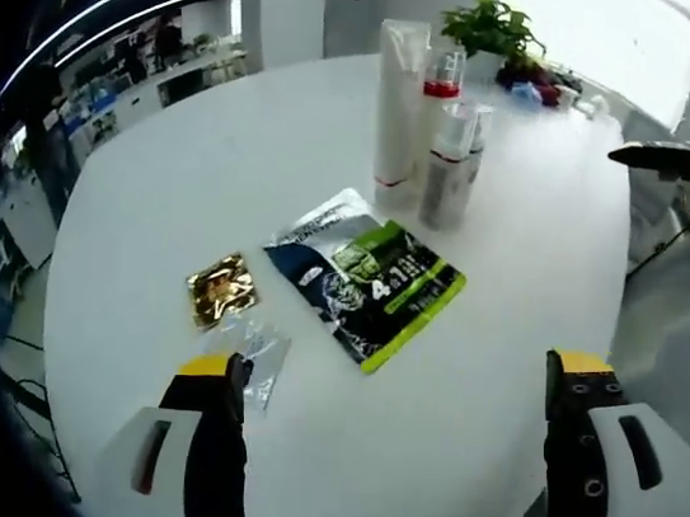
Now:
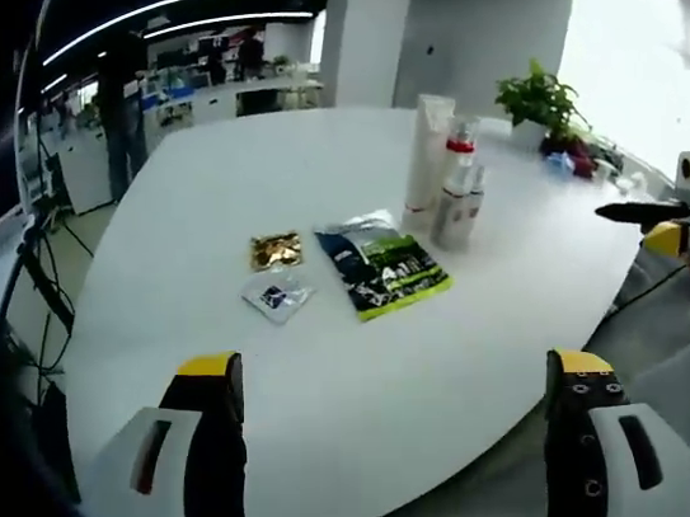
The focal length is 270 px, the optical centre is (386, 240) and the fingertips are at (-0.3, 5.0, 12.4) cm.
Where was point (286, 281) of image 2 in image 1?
[246, 340]
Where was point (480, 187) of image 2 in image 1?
[479, 143]
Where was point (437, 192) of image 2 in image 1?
[422, 156]
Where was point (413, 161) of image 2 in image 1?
[382, 117]
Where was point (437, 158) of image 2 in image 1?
[414, 107]
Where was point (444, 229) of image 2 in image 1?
[439, 205]
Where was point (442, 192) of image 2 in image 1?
[432, 156]
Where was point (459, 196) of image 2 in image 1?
[456, 160]
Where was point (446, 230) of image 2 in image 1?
[442, 207]
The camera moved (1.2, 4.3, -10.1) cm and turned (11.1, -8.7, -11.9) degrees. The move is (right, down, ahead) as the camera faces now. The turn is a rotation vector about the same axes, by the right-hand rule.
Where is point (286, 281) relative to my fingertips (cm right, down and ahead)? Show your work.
In image 1: (246, 340)
Lens distortion: noticeable, but triangulation still works here
Corrected for the turn = (246, 340) rotated by (-11.1, 8.7, 11.9) degrees = (263, 366)
Shift in y = 366 − 281 = 85 px
Pixels from centre = 366 − 240 = 126 px
Depth = (focal length × move down − pixels from centre × move ahead) / shift = (270 × 4.3 − 126 × (-10.1)) / 85 = (1161 − (-1272.6)) / 85 = 2433.6 / 85 = 28.6 cm
Right of the camera ≈ -11.3 cm
Down from the camera ≈ 4.7 cm
Offset = (right, down, depth) − fingertips = (-11.3, 4.7, 28.6) − (-0.3, 5.0, 12.4) = (-11.0, -0.3, 16.2) cm
If I closed now, would that point be between the fingertips? no
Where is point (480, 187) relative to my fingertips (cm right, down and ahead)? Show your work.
In image 1: (479, 143)
Lens distortion: small
Corrected for the turn = (479, 143) rotated by (-11.1, 8.7, 11.9) degrees = (536, 220)
Shift in x = 536 − 480 = 56 px
Pixels from centre = 536 − 386 = 150 px
Depth = (focal length × move right − pixels from centre × move ahead) / shift = (270 × 1.2 − 150 × (-10.1)) / 56 = (324 − (-1515)) / 56 = 1839 / 56 = 32.8 cm
Right of the camera ≈ 12.2 cm
Down from the camera ≈ -6.8 cm
Offset = (right, down, depth) − fingertips = (12.2, -6.8, 32.8) − (-0.3, 5.0, 12.4) = (12.5, -11.8, 20.4) cm
If I closed now, would that point be between the fingertips? no
